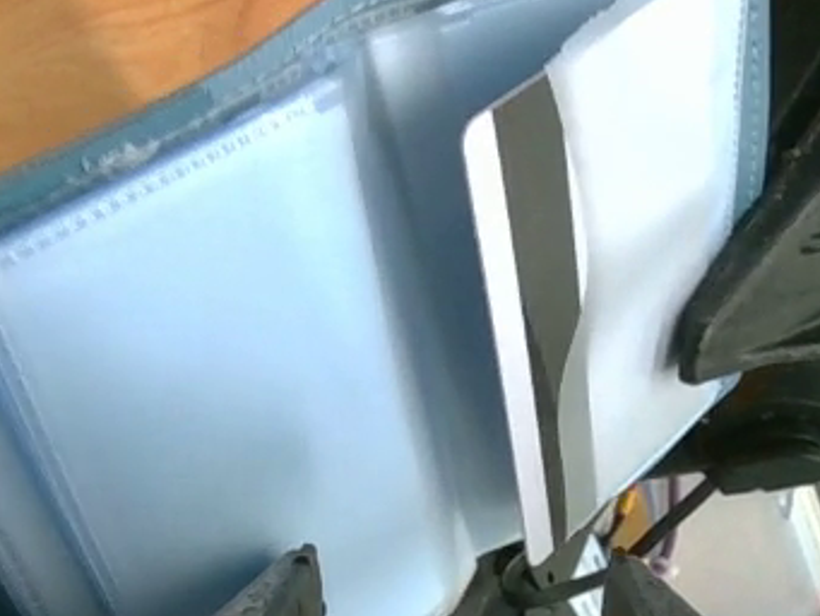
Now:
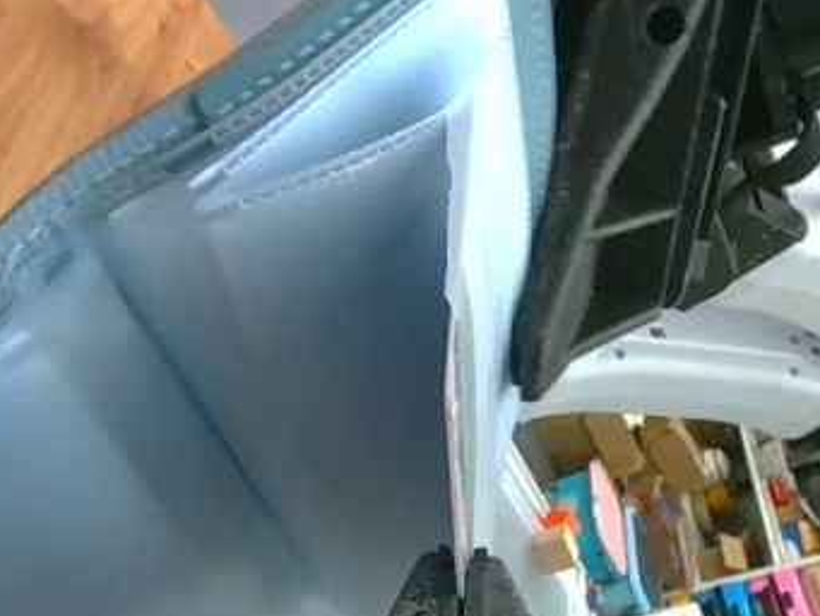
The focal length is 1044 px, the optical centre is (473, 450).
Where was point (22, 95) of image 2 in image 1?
hidden
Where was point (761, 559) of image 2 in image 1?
out of view
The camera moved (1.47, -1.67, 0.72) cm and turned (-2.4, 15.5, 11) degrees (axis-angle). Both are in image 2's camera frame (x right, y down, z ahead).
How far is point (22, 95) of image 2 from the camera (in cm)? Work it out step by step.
Match in image 1: hidden, so can't triangulate
Depth ≈ 42.2 cm
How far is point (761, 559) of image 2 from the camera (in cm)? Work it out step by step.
Match in image 1: out of view, so can't triangulate
Depth ≈ 462.4 cm
